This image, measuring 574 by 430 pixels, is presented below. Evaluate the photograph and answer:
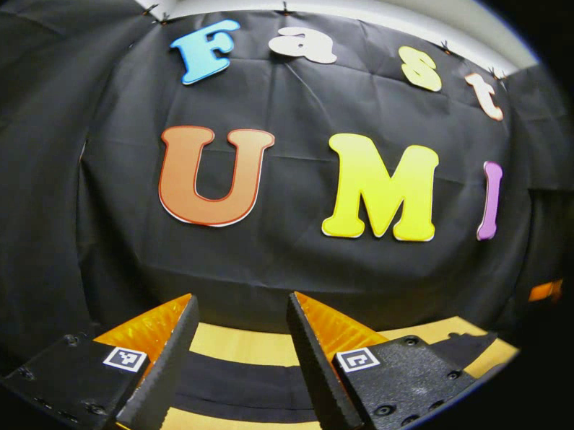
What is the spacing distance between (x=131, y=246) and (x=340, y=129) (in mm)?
669

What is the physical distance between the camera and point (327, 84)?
547 mm

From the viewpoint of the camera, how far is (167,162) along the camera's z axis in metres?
0.526

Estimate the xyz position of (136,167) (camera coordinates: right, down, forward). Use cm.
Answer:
(-40.8, -14.8, 52.0)

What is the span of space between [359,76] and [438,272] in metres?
0.703

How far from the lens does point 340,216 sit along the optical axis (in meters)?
0.556

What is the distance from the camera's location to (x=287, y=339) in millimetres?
592

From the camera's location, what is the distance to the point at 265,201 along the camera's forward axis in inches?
21.20

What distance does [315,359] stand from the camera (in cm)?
7.8

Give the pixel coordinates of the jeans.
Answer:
(240, 389)

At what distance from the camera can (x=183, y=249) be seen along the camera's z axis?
521 mm

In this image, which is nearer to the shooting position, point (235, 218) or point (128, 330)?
point (128, 330)

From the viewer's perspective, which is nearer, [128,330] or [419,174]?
[128,330]

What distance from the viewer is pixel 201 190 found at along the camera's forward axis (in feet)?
1.735

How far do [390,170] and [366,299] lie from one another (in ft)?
1.317

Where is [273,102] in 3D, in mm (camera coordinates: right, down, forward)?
(-26, -338, 545)

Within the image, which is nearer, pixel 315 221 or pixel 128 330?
pixel 128 330

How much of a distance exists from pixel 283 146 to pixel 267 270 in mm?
345
